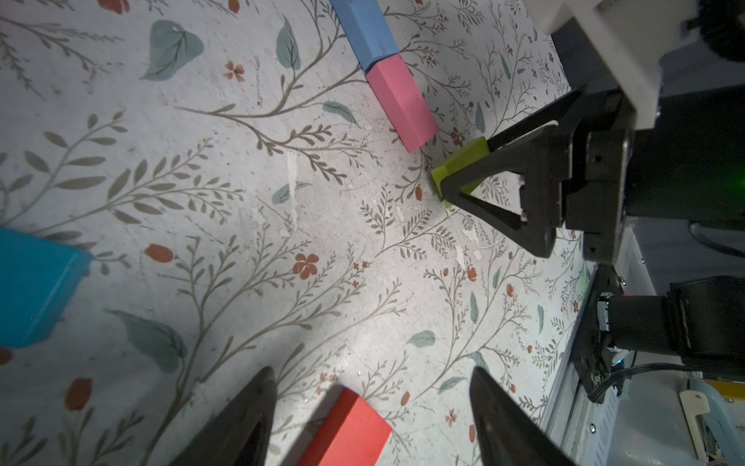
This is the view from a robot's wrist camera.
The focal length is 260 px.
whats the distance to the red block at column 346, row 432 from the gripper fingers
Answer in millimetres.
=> 49 millimeters away.
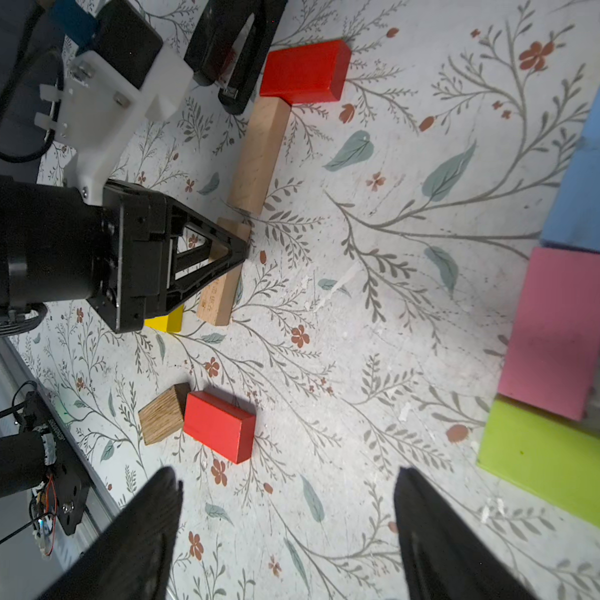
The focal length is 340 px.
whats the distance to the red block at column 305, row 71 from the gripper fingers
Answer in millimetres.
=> 223 millimeters away.
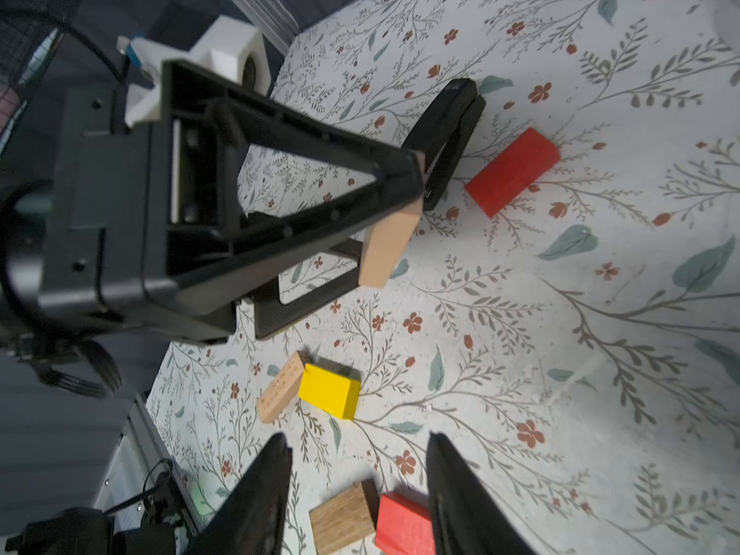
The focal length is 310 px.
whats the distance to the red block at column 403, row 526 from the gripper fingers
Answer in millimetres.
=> 146 millimeters away.
